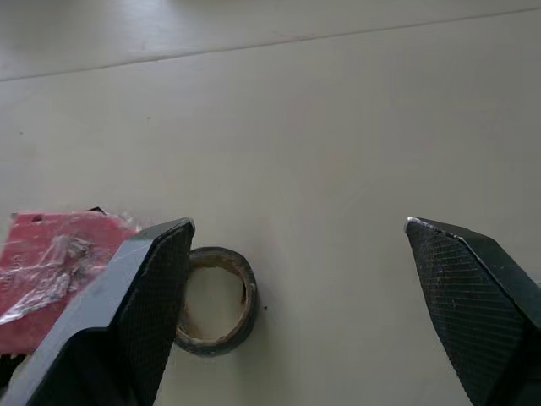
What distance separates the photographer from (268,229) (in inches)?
6.00

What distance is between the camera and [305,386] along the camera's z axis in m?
0.118

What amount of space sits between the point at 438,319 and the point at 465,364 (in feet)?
0.045

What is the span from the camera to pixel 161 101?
20.4cm

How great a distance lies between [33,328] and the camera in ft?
0.388

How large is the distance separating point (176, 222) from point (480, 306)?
7.9 cm

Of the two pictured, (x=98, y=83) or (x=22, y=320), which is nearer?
(x=22, y=320)

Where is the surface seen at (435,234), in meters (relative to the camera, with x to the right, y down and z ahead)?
(0.043, 0.008, 0.085)

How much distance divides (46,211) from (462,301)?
178mm

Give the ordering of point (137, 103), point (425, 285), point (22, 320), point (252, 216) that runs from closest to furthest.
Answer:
point (425, 285) → point (22, 320) → point (252, 216) → point (137, 103)

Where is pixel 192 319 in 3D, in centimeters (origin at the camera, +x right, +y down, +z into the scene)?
(-3.1, 4.7, 13.2)

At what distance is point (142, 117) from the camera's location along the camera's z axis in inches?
7.76

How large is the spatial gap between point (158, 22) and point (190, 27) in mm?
27

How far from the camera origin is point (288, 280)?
0.140 meters

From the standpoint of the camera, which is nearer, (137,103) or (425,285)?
(425,285)

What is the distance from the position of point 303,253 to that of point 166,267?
0.256 ft

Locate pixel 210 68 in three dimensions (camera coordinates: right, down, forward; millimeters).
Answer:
(-39, -89, 221)

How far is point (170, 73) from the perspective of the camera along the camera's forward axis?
219mm

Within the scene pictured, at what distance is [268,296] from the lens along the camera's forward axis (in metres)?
0.136

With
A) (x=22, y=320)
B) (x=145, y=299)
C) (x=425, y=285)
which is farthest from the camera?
(x=22, y=320)

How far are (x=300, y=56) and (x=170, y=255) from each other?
188mm

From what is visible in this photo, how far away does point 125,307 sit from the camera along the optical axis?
6.0 centimetres

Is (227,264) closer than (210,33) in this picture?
Yes
